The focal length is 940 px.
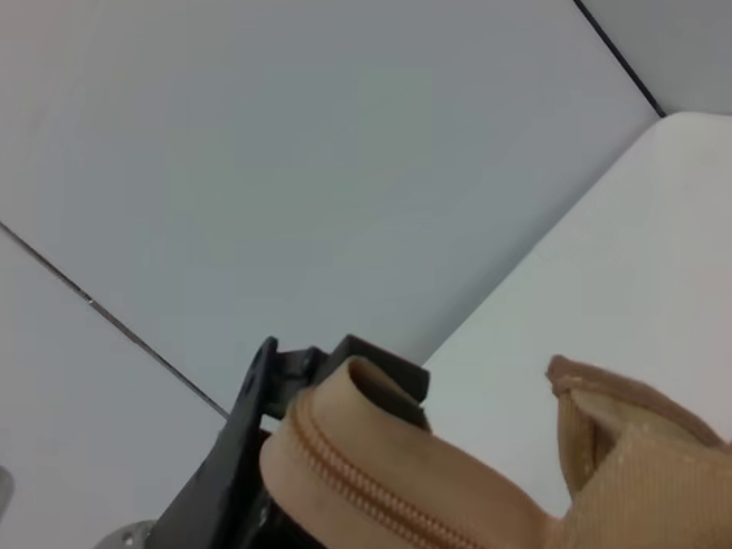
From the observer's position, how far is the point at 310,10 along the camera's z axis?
0.664m

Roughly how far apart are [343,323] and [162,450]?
169mm

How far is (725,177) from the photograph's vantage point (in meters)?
0.632

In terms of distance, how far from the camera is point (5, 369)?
67.0 cm

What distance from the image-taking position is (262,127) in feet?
2.220

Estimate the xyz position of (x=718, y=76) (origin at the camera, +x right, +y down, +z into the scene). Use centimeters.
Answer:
(24.3, -13.7, 65.4)

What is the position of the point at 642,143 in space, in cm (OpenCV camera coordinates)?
(21.4, -10.2, 73.4)

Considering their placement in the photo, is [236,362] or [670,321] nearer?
[670,321]

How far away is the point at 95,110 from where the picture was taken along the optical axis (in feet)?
2.101

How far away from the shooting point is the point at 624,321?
23.52 inches

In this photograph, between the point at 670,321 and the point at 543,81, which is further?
the point at 543,81

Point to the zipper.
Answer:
[411, 514]

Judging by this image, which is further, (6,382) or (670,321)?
(6,382)

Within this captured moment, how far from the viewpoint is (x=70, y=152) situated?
64.4cm

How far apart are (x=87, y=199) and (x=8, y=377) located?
0.141 meters

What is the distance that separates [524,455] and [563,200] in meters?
0.256

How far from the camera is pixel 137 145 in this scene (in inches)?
25.79

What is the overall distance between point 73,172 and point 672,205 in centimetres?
41.3
